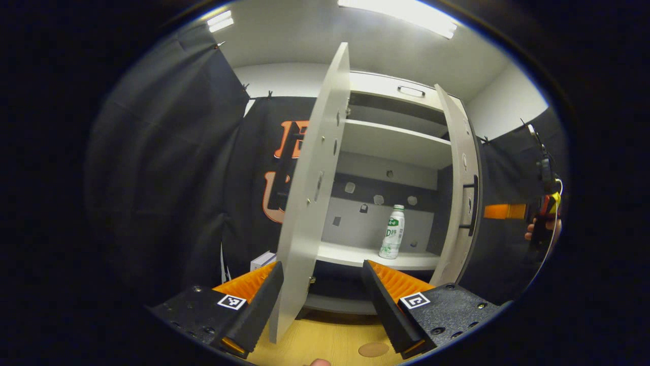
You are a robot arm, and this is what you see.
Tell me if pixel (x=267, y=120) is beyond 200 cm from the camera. nope
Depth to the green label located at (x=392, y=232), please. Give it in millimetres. 470 mm
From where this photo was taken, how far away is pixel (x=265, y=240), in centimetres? 88.7 cm
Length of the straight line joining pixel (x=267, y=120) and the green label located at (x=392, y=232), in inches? 41.9 in
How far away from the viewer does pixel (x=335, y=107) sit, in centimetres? 27.0 cm
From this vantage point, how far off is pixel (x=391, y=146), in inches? 22.5 in
